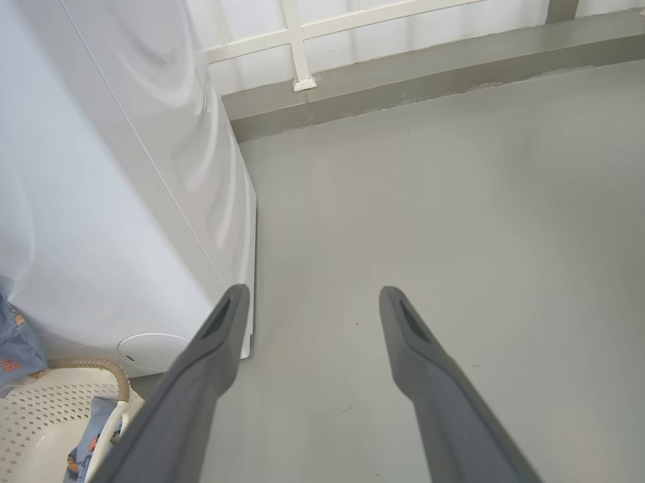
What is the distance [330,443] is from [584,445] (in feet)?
0.877

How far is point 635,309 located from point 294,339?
0.454m

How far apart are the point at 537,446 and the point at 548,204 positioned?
1.330ft

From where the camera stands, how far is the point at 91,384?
404 mm

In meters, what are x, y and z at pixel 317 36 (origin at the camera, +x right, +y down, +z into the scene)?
(-0.015, -0.570, 0.922)

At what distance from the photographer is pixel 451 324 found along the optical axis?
0.472 meters

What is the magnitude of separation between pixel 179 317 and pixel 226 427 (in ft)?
0.533

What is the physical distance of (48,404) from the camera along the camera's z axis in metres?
0.422

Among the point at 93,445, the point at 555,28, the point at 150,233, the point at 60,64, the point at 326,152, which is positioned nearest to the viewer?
the point at 60,64

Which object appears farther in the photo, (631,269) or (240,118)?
(240,118)

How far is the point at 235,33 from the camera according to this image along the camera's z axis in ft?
3.018

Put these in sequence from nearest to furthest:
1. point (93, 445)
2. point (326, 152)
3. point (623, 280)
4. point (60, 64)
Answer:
1. point (60, 64)
2. point (93, 445)
3. point (623, 280)
4. point (326, 152)

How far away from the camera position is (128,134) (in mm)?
263

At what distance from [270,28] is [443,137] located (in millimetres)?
572

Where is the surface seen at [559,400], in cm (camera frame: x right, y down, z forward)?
(26.7, 17.9, 38.6)

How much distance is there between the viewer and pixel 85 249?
29.4cm

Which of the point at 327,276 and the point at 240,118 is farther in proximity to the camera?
the point at 240,118

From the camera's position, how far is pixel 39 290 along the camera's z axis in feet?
1.056

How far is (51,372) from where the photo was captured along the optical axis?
0.390 metres

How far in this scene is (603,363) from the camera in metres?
0.404

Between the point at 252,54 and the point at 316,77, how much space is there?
0.691 feet

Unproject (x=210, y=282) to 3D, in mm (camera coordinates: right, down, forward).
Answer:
(-130, 47, 381)

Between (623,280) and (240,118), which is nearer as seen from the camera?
(623,280)
